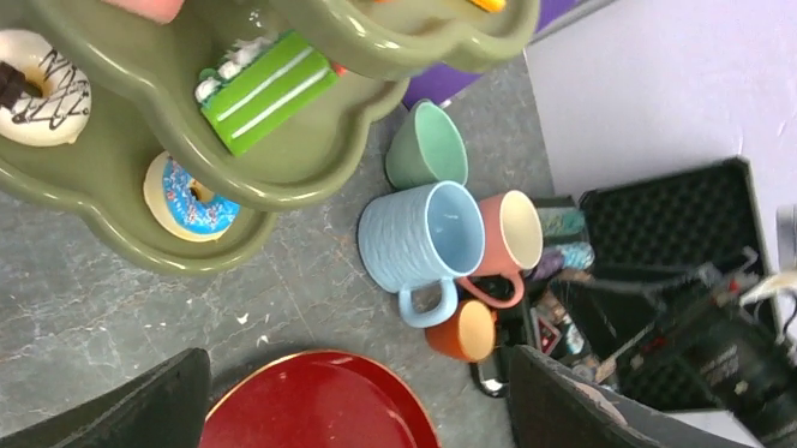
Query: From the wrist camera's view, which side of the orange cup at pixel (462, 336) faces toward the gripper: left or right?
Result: left
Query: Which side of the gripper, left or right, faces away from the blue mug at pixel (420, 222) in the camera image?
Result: left
